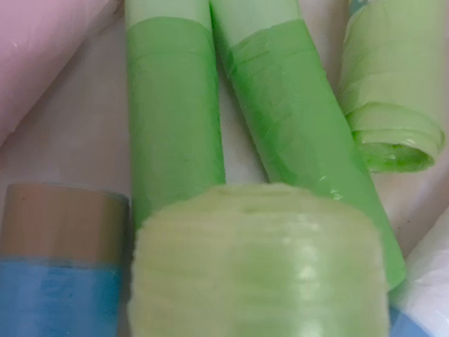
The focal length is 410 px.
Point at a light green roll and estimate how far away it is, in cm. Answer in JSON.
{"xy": [394, 36], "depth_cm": 19.0}
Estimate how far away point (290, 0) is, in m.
0.18
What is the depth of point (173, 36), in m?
0.17
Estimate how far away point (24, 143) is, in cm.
18.6
